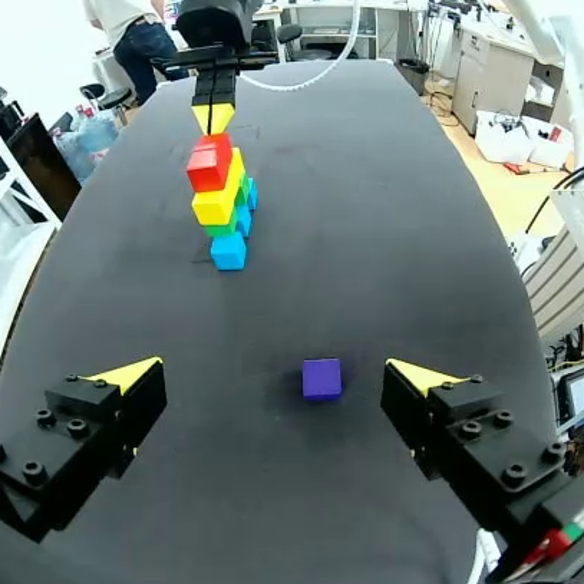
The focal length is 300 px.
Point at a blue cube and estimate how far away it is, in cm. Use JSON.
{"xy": [227, 250], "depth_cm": 31.7}
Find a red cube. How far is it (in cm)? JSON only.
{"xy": [208, 164], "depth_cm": 26.6}
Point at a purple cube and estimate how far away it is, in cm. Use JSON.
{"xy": [320, 372], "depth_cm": 23.0}
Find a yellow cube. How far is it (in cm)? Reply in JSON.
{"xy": [211, 207], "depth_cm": 28.1}
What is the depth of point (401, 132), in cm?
46.4
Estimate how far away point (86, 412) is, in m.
0.059
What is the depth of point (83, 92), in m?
1.724
